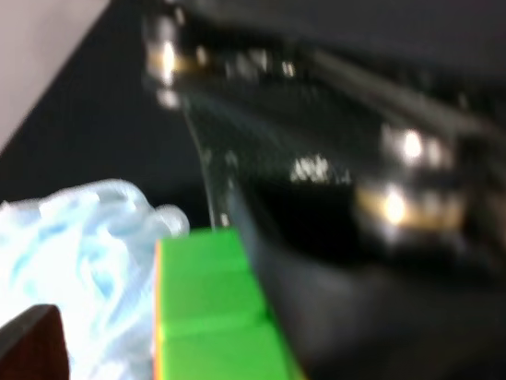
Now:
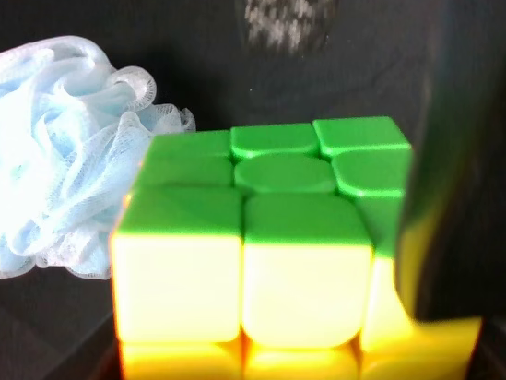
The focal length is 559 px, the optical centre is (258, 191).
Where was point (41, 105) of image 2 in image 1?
[87, 246]
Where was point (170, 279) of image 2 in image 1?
out of view
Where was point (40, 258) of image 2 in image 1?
out of view
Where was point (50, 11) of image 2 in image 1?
[94, 153]
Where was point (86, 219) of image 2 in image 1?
[120, 352]
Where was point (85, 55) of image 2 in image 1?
[126, 198]
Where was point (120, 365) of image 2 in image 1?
out of view
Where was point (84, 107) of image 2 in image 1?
[125, 247]
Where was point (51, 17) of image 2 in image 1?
[95, 159]
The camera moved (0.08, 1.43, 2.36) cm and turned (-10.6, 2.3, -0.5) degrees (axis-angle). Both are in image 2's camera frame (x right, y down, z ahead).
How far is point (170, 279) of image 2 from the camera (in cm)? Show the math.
In image 1: out of view, so can't triangulate
Depth ≈ 7.7 cm
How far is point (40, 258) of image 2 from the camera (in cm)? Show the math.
In image 1: out of view, so can't triangulate
Depth ≈ 30.7 cm
